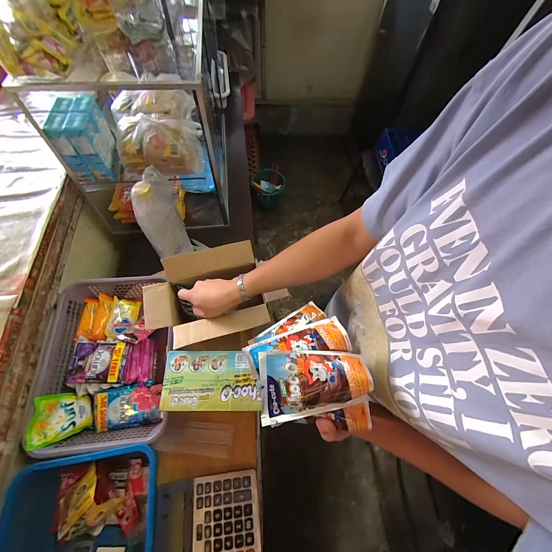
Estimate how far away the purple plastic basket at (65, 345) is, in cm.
55.9
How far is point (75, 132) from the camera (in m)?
0.510
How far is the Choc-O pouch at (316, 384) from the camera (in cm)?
29.4
